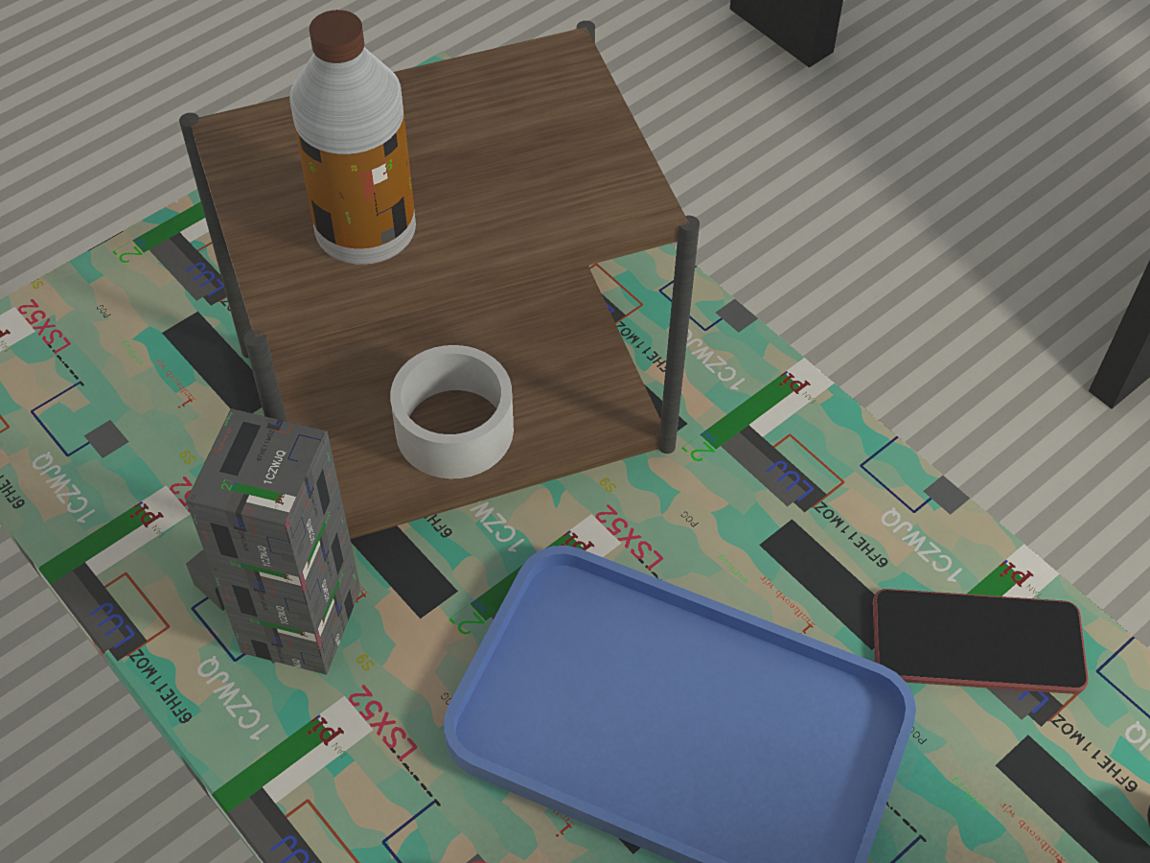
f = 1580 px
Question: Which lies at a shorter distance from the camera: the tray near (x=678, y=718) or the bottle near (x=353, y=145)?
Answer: the bottle

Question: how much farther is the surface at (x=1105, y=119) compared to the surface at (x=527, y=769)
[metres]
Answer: 1.400 meters

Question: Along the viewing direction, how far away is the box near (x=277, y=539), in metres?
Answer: 0.983 meters

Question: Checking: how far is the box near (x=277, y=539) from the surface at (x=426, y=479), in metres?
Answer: 0.242 meters

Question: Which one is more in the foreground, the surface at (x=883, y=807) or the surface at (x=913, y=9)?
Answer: the surface at (x=883, y=807)

